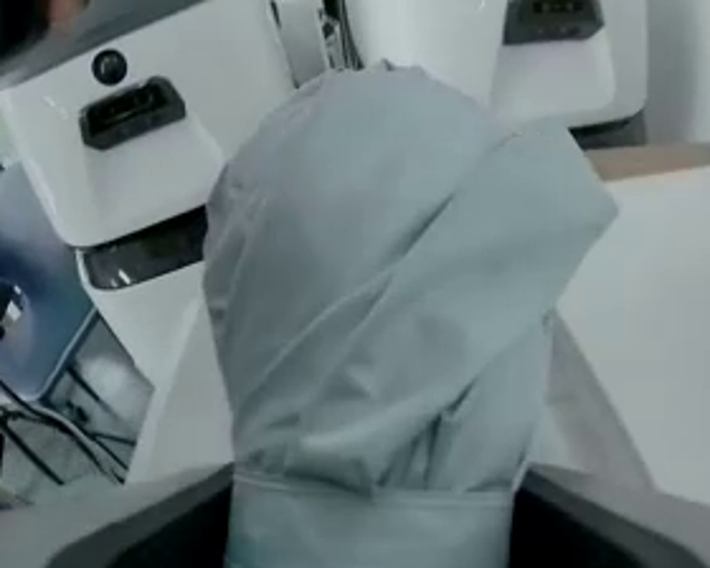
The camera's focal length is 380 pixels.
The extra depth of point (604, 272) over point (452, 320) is 0.100m.
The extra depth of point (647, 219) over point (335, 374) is 0.120m.
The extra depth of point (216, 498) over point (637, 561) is 0.037m.
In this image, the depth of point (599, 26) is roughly 0.438m.
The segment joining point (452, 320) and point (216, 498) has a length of 0.070m.
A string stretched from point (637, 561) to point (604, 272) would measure 0.161m.
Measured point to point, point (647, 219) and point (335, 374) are 0.226m apart.
